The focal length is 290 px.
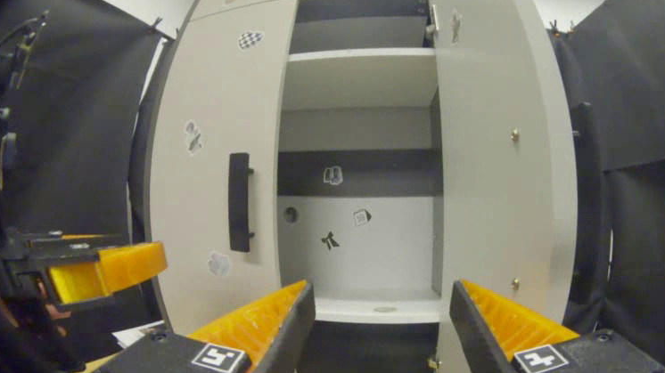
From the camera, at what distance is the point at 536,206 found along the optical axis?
0.109m

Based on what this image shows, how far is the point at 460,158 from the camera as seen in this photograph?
0.258 metres

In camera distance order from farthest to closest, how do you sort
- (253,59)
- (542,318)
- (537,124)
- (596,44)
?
1. (596,44)
2. (253,59)
3. (537,124)
4. (542,318)

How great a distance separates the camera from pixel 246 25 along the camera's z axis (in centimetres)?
39.8

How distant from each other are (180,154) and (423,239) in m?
0.517

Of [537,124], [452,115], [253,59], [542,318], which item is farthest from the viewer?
[253,59]

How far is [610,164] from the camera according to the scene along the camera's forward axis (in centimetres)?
59.8

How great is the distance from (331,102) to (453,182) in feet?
1.280

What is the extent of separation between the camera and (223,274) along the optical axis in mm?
368

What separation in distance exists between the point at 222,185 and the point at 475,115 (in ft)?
1.059

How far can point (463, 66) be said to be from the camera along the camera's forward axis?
8.67 inches

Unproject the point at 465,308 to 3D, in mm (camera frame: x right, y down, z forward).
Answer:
(58, 64, 109)

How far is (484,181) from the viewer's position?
188 millimetres

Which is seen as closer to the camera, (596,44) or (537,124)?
(537,124)

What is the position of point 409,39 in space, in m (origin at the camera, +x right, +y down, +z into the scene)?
(0.151, -0.353, 0.512)

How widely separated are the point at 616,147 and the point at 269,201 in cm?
100.9

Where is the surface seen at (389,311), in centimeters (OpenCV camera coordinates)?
(8.2, 22.3, 40.2)

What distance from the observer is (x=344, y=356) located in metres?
0.503

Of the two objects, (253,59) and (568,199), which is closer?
(568,199)

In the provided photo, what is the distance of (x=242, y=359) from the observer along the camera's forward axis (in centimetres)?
7.0

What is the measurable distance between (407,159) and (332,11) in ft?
1.271

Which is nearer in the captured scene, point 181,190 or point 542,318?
point 542,318

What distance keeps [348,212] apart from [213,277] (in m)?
0.353
